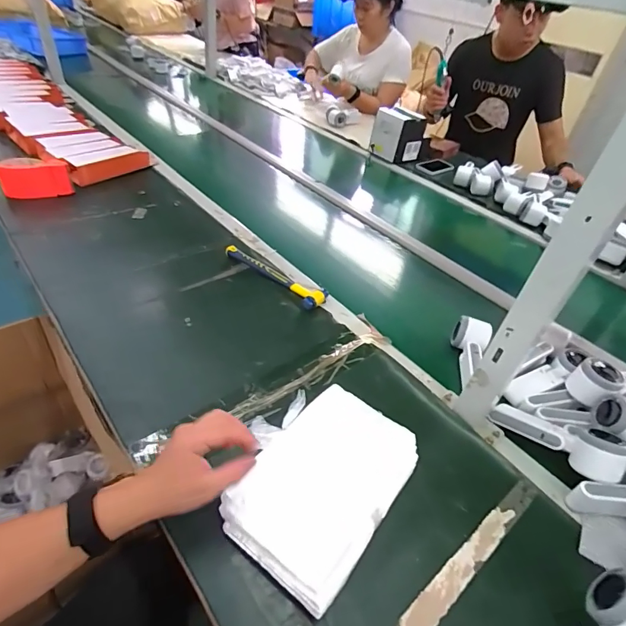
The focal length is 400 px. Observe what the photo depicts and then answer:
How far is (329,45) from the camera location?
1.947 m

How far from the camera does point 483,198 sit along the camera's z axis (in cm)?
124.5

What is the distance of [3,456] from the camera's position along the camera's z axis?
92.7cm

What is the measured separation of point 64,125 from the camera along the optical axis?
1184mm

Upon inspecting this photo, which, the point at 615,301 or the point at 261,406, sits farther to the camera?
the point at 615,301

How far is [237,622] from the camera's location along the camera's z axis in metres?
0.383

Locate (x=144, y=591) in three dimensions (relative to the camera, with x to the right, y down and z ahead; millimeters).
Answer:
(-255, 421, 597)

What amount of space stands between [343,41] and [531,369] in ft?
5.943

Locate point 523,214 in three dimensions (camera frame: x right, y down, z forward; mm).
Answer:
(590, -275, 1148)

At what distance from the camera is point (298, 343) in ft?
2.254

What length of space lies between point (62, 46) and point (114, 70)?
0.839 feet

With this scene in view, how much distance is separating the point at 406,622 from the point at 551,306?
369 millimetres

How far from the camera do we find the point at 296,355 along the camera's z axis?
66.4 centimetres

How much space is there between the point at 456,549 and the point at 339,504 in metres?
0.147

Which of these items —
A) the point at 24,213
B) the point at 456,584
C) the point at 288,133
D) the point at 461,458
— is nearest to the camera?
the point at 456,584

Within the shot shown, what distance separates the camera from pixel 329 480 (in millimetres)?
477

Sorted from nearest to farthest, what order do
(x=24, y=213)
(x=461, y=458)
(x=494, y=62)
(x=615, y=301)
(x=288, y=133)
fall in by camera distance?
1. (x=461, y=458)
2. (x=24, y=213)
3. (x=615, y=301)
4. (x=494, y=62)
5. (x=288, y=133)

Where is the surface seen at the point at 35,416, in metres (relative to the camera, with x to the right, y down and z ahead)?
(-0.645, 0.241, 0.923)

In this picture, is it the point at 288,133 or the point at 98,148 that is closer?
the point at 98,148

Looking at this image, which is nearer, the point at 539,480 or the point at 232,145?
the point at 539,480

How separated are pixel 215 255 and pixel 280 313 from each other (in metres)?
0.230

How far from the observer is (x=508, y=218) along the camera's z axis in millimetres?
1166

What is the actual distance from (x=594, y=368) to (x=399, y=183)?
1.014 m
